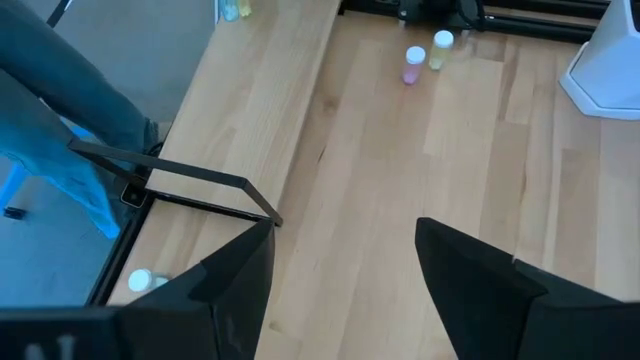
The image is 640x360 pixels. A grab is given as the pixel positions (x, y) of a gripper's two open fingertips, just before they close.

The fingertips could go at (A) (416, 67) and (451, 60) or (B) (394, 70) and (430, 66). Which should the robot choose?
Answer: B

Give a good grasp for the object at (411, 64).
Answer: [[397, 67], [427, 67]]

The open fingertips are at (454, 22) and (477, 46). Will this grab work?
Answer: No

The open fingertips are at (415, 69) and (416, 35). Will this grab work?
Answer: No

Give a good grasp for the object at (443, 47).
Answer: [[424, 48], [455, 55]]

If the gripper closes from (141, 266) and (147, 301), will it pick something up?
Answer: Yes

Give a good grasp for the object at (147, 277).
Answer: [[149, 264], [155, 296]]

